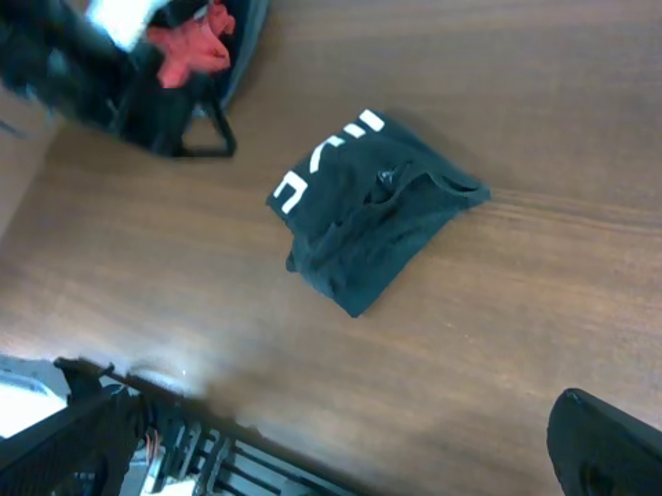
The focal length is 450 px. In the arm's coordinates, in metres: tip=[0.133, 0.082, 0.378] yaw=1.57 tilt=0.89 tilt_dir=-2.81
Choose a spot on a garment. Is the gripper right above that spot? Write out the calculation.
Garment: at (371, 193)
Spot straight below the gripper: (495, 430)
Offset right in the image ~ -0.103 m
Offset up in the image ~ 0.254 m
Image right, in the arm's axes = (cos(yaw), sin(yaw)) = (cos(1.57), sin(1.57)) = (0.001, 1.000)
Image up, in the arm's axes = (-sin(yaw), cos(yaw)) = (-1.000, 0.001)
Move = offset right * image right + offset up * image up = -0.103 * (0.001, 1.000) + 0.254 * (-1.000, 0.001) = (-0.254, -0.103) m
Goal = tip + move = (0.133, 0.082) + (-0.254, -0.103) = (-0.121, -0.021) m
Distance to move = sqrt((-0.254)**2 + (-0.103)**2) = 0.274 m
Lined up (within 0.02 m)? 0.274 >= 0.02, so no
